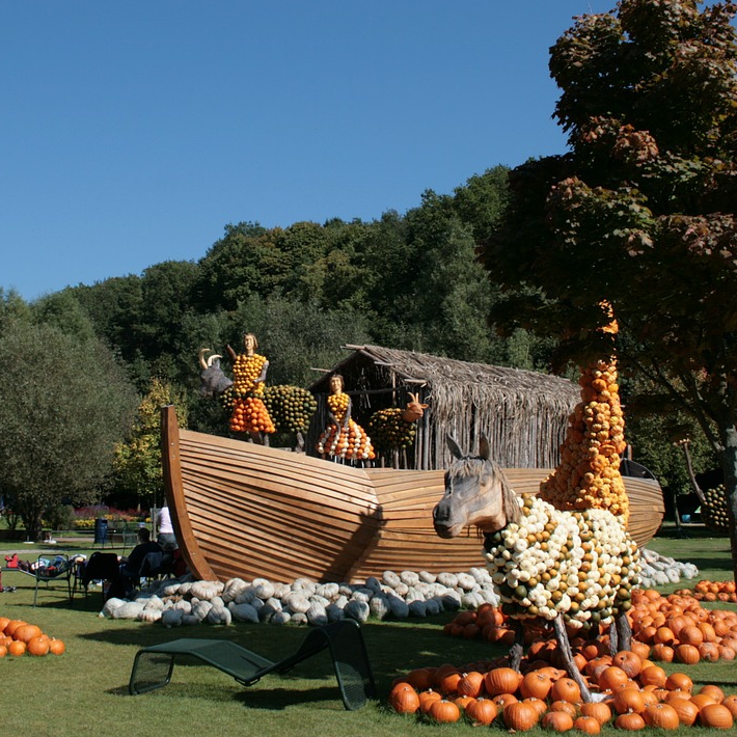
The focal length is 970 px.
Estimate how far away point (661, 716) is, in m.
6.76
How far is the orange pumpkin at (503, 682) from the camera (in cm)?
716.4
